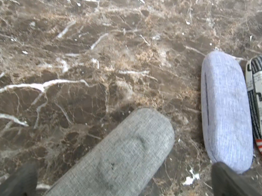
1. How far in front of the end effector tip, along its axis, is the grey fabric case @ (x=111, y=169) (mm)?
53 mm more.
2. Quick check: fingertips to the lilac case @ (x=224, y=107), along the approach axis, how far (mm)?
Around 116 mm forward.
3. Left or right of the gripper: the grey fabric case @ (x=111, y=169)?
Confirmed: left.
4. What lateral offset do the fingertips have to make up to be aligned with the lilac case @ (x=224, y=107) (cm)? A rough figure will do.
13 cm right or so.
